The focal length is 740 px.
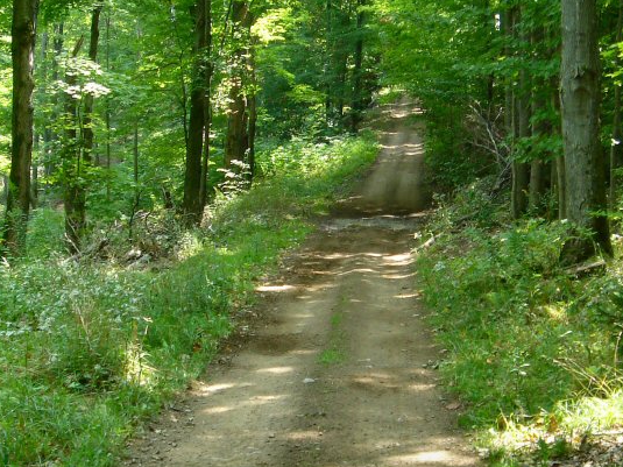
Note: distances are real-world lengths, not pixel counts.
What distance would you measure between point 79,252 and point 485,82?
1555cm

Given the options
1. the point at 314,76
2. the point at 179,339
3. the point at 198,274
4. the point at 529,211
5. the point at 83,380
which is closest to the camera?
the point at 83,380

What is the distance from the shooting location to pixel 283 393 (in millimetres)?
9256

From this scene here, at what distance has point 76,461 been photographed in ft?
22.4

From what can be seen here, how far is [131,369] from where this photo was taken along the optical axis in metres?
9.17

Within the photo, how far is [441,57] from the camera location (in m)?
22.3

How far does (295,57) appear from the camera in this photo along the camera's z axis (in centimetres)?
3919

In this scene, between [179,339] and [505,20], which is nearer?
[179,339]

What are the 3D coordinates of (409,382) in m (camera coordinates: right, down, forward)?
(1.29, 1.97, 9.60)

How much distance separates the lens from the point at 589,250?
11566 millimetres

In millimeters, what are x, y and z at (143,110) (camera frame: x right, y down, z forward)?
(-5565, -4068, 25442)

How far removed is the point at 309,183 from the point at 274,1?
7111mm

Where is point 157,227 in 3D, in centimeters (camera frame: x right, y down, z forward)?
(-417, -13, 2049)

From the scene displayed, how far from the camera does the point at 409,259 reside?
18.9 m

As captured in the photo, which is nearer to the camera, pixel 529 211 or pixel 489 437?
pixel 489 437

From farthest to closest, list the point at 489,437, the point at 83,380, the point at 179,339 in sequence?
the point at 179,339
the point at 83,380
the point at 489,437

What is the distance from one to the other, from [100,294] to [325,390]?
3809 millimetres

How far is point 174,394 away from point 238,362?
1.71m

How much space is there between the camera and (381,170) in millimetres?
33454

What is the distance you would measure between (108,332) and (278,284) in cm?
661

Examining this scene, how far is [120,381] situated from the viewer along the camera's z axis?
8.84 m

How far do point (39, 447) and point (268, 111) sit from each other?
34134 millimetres

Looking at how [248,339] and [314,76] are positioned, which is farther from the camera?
[314,76]
